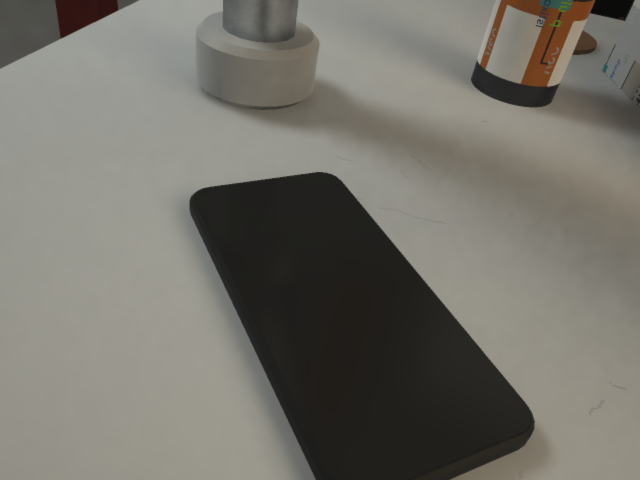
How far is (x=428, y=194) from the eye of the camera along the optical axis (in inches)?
11.15

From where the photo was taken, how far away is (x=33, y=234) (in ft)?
0.725

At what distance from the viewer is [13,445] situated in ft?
0.509

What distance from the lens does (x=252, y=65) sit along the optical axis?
0.307 meters

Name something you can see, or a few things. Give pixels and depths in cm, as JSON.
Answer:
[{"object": "phone", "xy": [355, 336], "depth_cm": 19.2}]

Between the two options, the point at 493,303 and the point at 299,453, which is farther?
the point at 493,303

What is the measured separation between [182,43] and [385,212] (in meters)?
0.211

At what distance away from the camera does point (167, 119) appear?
0.304 metres

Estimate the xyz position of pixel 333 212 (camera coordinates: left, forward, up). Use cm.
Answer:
(-0.6, 24.6, 1.2)

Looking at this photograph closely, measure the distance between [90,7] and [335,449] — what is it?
2007 mm

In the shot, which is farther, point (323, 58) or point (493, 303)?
point (323, 58)

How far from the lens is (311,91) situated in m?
0.344

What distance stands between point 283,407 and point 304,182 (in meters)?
0.117

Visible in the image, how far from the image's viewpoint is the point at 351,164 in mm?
295

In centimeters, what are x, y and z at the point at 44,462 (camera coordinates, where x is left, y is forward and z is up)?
(7.4, 15.3, -6.0)

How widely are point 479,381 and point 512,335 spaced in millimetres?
38

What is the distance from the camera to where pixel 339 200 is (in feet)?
0.832

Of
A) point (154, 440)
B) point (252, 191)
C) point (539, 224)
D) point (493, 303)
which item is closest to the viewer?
point (154, 440)
